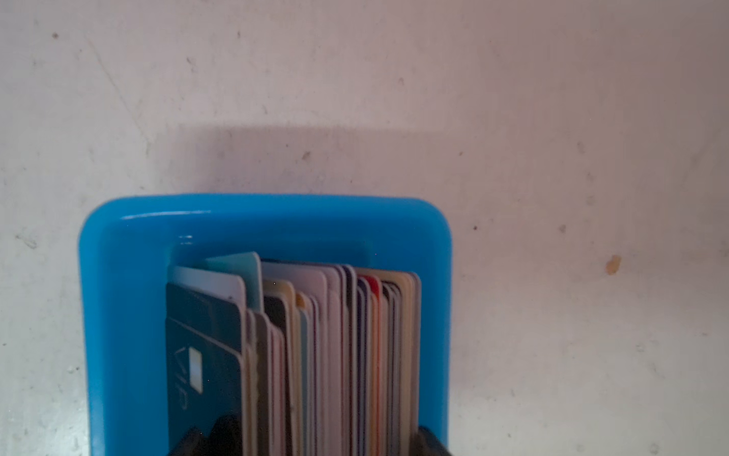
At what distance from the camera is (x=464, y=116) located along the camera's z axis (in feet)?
0.474

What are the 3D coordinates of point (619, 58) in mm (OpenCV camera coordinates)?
(99, -62, 162)

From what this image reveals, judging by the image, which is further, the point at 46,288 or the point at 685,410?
the point at 685,410

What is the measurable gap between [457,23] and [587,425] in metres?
0.161

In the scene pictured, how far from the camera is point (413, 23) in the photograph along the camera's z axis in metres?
0.139

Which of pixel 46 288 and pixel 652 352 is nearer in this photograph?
pixel 46 288

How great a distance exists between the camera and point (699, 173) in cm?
17.2

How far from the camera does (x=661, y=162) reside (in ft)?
0.548

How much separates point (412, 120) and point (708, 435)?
18.1 cm

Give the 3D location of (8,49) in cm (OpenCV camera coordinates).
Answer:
(-12.1, -5.8, 10.0)

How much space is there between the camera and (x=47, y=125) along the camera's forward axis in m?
0.103

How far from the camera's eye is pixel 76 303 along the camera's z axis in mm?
104

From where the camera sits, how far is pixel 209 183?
0.385 feet

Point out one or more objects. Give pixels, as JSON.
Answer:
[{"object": "blue tray", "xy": [119, 328]}, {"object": "credit cards", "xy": [310, 350]}]

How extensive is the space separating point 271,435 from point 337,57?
119 millimetres

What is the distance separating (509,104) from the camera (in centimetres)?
15.0

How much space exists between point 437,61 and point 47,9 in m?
0.140

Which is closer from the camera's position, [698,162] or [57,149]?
[57,149]
